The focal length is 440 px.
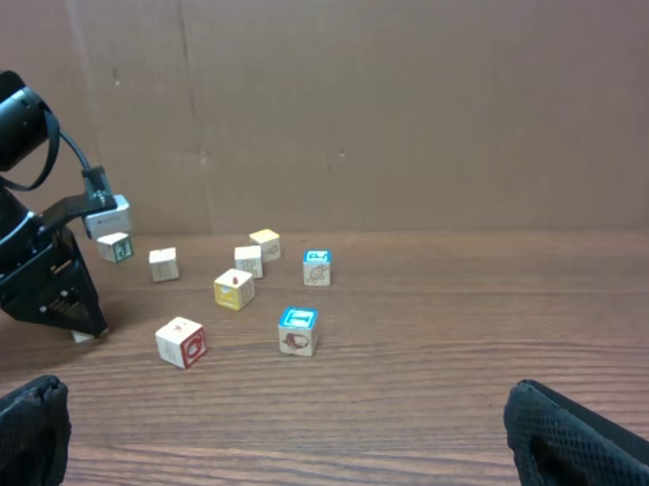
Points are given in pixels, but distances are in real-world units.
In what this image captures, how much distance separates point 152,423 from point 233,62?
0.428 metres

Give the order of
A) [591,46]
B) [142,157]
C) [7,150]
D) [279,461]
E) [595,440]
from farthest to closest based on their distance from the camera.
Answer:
[142,157] > [591,46] > [7,150] > [279,461] > [595,440]

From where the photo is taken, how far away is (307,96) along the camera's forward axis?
56.3 centimetres

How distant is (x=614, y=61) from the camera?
21.27 inches

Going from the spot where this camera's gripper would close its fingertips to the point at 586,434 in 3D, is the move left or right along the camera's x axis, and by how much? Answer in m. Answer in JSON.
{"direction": "right", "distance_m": 0.049}

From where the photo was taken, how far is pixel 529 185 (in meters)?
0.612

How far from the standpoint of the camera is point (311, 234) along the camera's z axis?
63.4cm

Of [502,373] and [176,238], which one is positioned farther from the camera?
[176,238]

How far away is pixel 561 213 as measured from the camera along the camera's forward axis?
0.630 meters

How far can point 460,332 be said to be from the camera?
0.419m

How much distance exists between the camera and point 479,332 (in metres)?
0.419

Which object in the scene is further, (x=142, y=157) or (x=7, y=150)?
(x=142, y=157)

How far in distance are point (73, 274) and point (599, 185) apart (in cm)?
64.5

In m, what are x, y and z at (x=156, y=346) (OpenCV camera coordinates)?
(-0.159, 0.098, 0.405)

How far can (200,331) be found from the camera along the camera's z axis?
0.383m

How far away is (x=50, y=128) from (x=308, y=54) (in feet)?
1.022

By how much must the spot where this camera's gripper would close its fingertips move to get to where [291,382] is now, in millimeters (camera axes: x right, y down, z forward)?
(-22, 81, 266)

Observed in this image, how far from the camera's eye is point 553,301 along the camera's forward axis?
1.524ft

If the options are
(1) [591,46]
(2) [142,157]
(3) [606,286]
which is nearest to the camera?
(3) [606,286]

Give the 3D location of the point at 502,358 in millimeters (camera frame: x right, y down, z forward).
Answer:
(152, 99, 385)

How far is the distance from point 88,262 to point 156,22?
0.322m

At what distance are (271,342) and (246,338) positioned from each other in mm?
25

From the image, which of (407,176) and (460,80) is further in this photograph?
(407,176)

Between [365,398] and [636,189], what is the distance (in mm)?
510

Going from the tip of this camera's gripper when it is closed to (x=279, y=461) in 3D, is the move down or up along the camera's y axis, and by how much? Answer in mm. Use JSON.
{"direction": "down", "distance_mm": 113}

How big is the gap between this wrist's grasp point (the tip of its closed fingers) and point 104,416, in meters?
0.303

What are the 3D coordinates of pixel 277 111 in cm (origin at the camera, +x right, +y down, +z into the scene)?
(-6.2, -17.3, 57.2)
